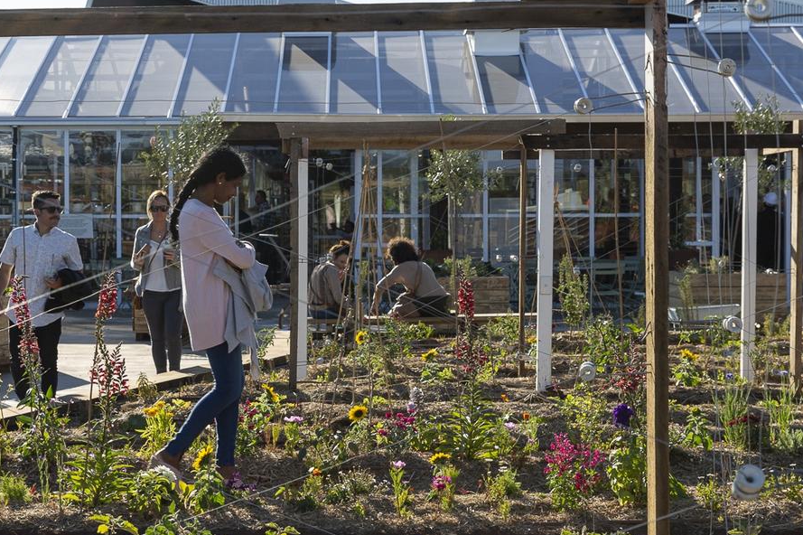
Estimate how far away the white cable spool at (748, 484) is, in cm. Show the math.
Edge pixels: (748, 463), (748, 500)
True span: about 8.8 cm
Span in pixels = 500 - 463 = 37 px
Focal length: about 1260 px
Distance from the camera = focal length * true span / span in pixels = 1260 * 8.8 / 37 = 299.7 cm
